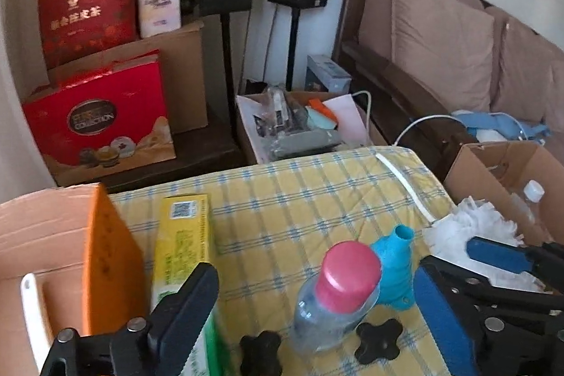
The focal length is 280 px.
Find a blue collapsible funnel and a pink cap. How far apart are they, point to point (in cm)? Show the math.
Blue collapsible funnel: pixel (392, 248), depth: about 20.9 cm
Pink cap: pixel (349, 277), depth: about 11.4 cm
Gap in the image plane: about 4.6 cm
Depth gap = 20.9 - 11.4 = 9.5 cm
Total distance = sqrt(gap in the image plane^2 + depth gap^2) = sqrt(4.6^2 + 9.5^2) = 10.6 cm
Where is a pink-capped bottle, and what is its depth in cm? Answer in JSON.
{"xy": [334, 299], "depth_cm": 12.0}
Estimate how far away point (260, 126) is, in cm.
63.0
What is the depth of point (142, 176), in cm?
53.9
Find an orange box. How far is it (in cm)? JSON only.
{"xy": [103, 287], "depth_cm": 12.5}
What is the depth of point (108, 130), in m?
0.450
